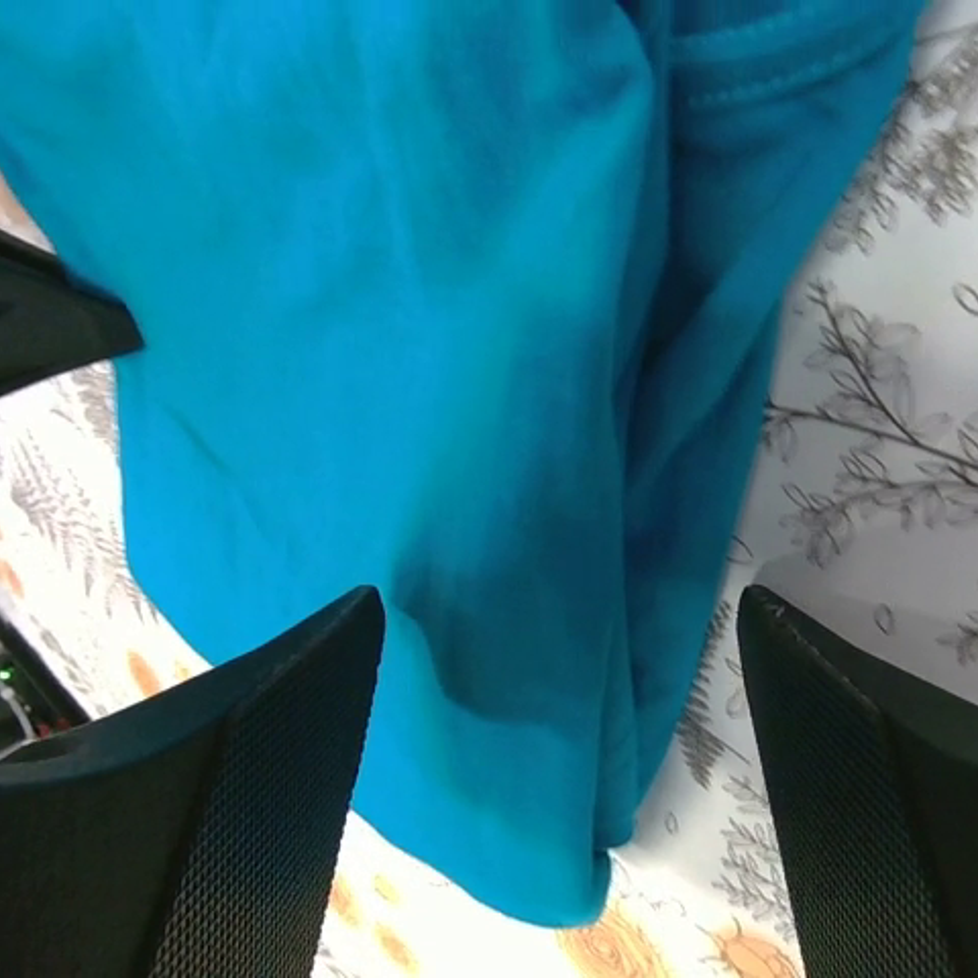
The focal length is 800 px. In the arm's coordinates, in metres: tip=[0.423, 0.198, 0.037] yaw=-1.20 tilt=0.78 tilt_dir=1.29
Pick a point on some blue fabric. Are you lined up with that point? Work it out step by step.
Blue fabric: pixel (451, 259)
Spot straight below the gripper: (559, 601)
Gap right in the picture ≈ -0.015 m
Gap up in the picture ≈ 0.062 m
Picture right, in the arm's axes = (cos(yaw), sin(yaw)) = (cos(-1.20), sin(-1.20)) = (0.362, -0.932)
Picture up, in the arm's axes = (-sin(yaw), cos(yaw)) = (0.932, 0.362)
Move = gap right × picture right + gap up × picture up = -0.015 × (0.362, -0.932) + 0.062 × (0.932, 0.362) = (0.052, 0.036) m
Target = tip + move = (0.423, 0.198) + (0.052, 0.036) = (0.475, 0.234) m
Length of the move = √(0.052² + 0.036²) = 0.063 m
Lined up (within 0.02 m)? 0.063 ≥ 0.02, so no
